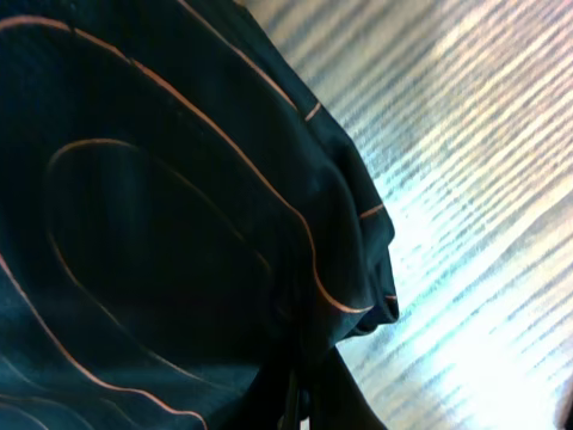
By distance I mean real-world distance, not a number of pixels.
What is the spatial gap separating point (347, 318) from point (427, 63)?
5.9cm

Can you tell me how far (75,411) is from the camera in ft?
0.338

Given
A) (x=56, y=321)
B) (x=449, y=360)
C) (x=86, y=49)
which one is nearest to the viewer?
(x=86, y=49)

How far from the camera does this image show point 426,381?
12.3 centimetres

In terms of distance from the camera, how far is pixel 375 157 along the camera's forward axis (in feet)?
0.276

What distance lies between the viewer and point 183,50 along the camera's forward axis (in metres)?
0.069

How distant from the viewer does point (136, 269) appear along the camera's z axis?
0.286ft

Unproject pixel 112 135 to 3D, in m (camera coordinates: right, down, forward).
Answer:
(-0.033, -0.015, 0.075)

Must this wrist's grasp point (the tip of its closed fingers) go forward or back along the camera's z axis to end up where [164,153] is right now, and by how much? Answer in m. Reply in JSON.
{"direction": "back", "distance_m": 0.018}

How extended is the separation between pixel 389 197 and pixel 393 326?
0.135 feet

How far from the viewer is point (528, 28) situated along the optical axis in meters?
0.077

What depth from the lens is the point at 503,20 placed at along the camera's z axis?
7.6cm

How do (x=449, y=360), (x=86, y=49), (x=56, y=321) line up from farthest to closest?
(x=449, y=360)
(x=56, y=321)
(x=86, y=49)

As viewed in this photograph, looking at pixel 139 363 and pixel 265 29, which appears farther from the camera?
pixel 139 363

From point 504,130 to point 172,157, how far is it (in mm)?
74

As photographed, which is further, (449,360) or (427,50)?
(449,360)

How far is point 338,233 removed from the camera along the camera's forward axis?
0.087 metres

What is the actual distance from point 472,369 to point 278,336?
0.235 ft

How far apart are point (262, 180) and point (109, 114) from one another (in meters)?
0.031

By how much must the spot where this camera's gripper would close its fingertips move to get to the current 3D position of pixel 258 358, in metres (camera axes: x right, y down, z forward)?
(-0.011, 0.003, 0.007)

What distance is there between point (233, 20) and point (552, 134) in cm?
7.8

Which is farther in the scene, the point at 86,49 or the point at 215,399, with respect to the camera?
the point at 215,399

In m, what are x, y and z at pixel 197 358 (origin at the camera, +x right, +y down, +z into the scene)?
(-0.023, 0.037, 0.100)

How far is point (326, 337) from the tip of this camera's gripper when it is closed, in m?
0.009

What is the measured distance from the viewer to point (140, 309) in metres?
0.092

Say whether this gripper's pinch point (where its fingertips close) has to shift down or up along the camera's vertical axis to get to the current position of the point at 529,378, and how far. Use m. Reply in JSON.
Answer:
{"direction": "down", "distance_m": 0.024}

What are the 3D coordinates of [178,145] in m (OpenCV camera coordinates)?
(-0.021, -0.014, 0.077)
